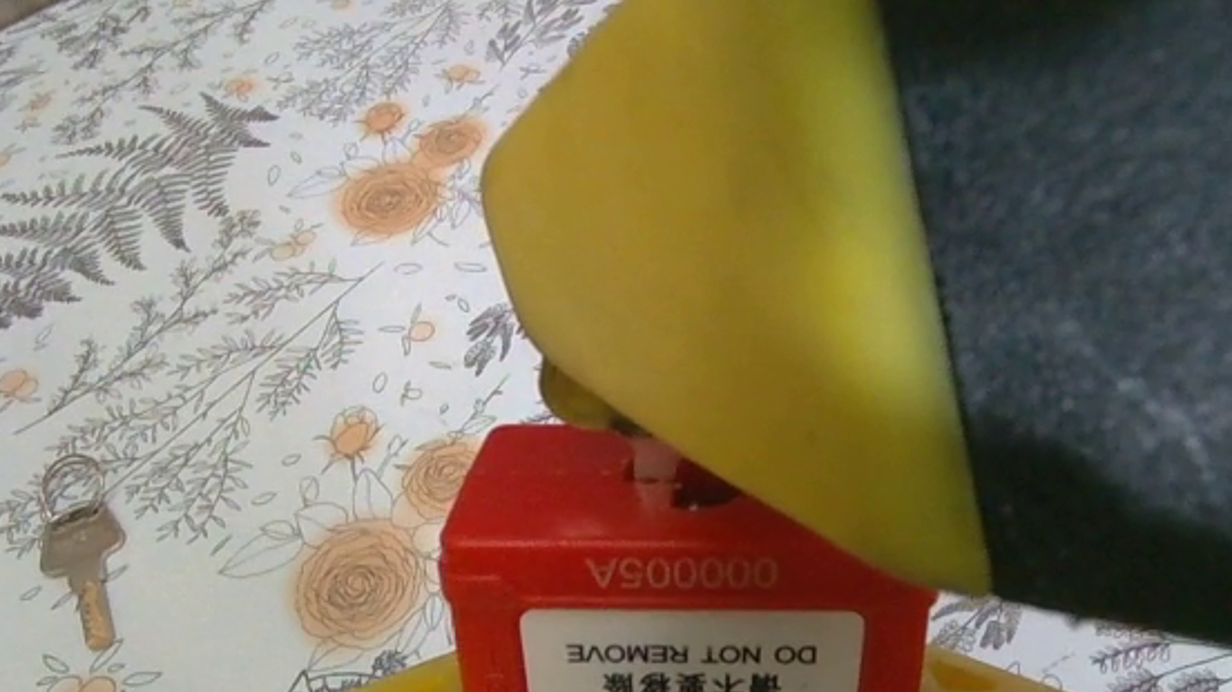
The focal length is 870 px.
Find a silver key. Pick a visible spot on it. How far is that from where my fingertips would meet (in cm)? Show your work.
Where the fingertips would meet: pixel (684, 690), depth ≈ 9.4 cm
Silver key: pixel (83, 536), depth ≈ 27.4 cm
Ahead = object depth − fingertip depth = 27.4 − 9.4 = 18.0 cm
Right of the fingertips ≈ -18.8 cm
Down from the fingertips ≈ 1.8 cm
Total distance = √(ahead² + right² + down²) = √(18.0² + (-18.8)² + 1.8²) = 26.1 cm
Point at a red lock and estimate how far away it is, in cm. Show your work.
Location: (693, 677)
Edge pixels: (460, 666), (920, 666)
Size in the image = 920 − 460 = 460 px
Physical size ≈ 3.6 cm
Distance = focal length × physical size / size in the image = 870 × 3.6 / 460 = 6.8 cm
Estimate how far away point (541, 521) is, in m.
0.067
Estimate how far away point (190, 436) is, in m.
0.299
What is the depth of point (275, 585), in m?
0.265
